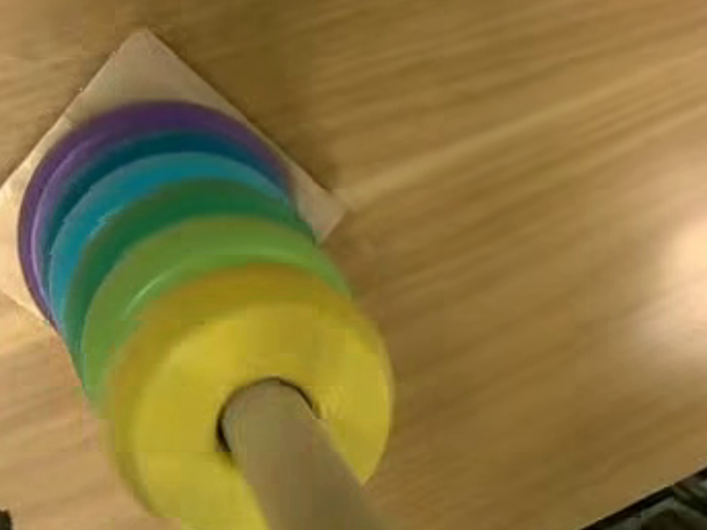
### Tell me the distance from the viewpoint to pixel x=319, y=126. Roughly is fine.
10 in

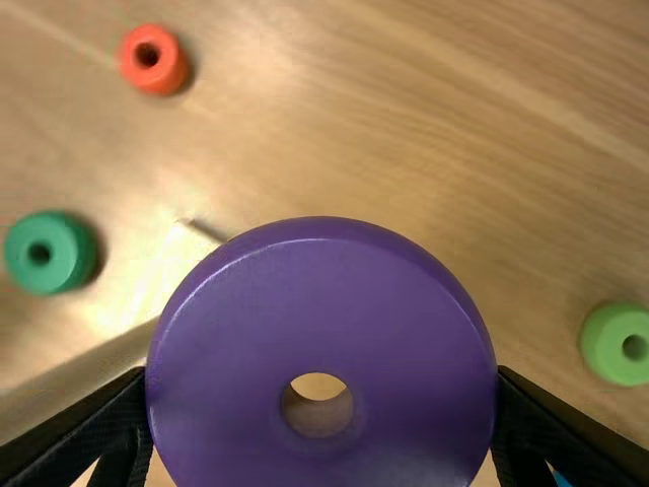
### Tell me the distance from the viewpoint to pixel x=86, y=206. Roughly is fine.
11 in

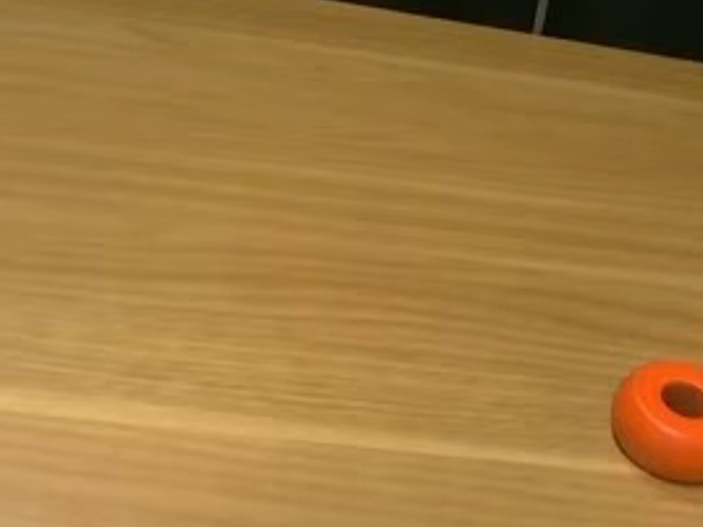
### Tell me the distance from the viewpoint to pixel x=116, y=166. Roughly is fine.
17 in

